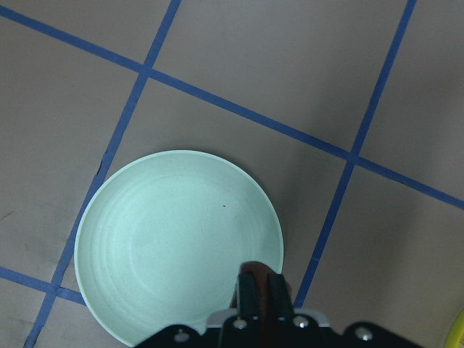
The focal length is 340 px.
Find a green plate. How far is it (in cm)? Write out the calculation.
Pixel: (170, 228)
Opposite edges: (89, 307), (252, 179)
Span in pixels = sqrt((252 - 89)^2 + (307 - 179)^2) = 207 px
True span ≈ 19.8 cm
Distance = focal length * true span / span in pixels = 340 * 19.8 / 207 = 32.5 cm
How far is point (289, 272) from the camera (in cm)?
36.1
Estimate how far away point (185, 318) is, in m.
0.343
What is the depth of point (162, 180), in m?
0.342
